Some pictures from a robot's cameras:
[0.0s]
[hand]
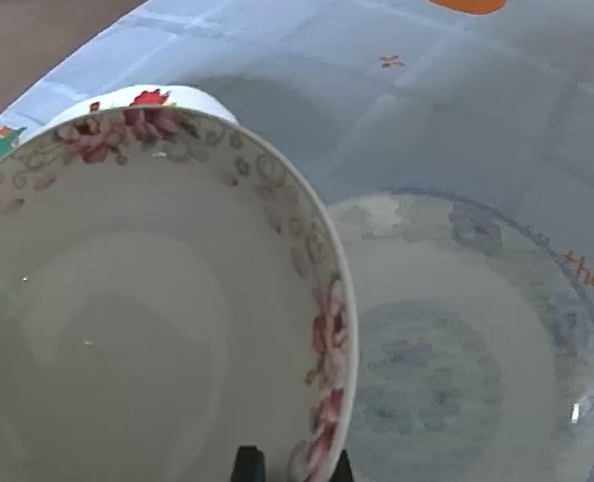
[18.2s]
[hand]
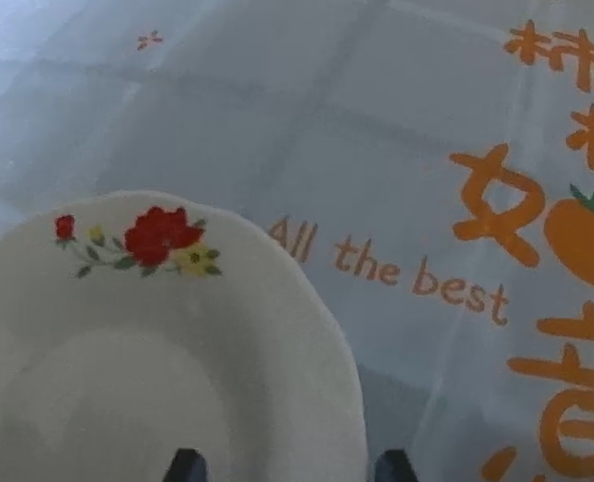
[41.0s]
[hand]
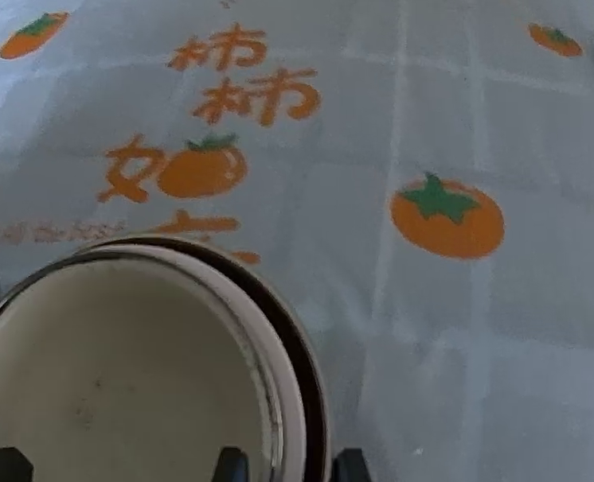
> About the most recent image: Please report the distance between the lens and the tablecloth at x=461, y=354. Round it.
22 centimetres
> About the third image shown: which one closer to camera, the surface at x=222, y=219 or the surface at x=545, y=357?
The surface at x=545, y=357
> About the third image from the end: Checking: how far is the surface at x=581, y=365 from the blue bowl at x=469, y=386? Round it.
5 centimetres
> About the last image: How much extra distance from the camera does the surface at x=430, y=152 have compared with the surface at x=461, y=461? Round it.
10 centimetres
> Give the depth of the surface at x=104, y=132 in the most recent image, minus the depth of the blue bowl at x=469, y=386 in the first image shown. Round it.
14 centimetres
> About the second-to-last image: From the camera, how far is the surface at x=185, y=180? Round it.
22 centimetres
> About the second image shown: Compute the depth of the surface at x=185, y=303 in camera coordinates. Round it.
16 centimetres
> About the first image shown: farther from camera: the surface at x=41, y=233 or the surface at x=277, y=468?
The surface at x=41, y=233
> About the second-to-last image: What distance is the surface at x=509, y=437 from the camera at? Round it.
15 centimetres
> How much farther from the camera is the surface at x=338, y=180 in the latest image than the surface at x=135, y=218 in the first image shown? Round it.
11 centimetres
